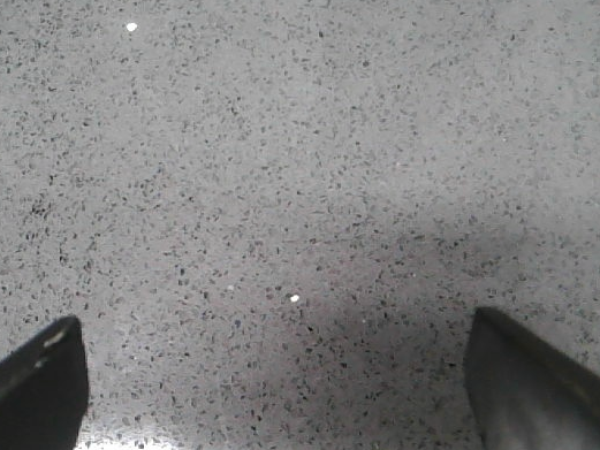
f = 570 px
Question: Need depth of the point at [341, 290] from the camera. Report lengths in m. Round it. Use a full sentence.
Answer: In camera coordinates, the point at [341, 290] has a depth of 0.25 metres.

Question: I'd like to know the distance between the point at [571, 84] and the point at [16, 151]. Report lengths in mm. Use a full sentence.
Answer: The direct distance between the point at [571, 84] and the point at [16, 151] works out to 268 millimetres.

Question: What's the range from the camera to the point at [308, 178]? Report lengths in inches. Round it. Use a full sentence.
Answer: The distance from the camera to the point at [308, 178] is 10 inches.

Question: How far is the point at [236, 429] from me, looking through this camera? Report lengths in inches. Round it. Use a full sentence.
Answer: In this image, the depth of the point at [236, 429] is roughly 9 inches.

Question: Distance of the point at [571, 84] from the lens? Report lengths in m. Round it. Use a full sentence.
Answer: Measured from the camera, the point at [571, 84] is 0.28 metres away.

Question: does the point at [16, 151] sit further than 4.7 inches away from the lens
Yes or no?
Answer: yes

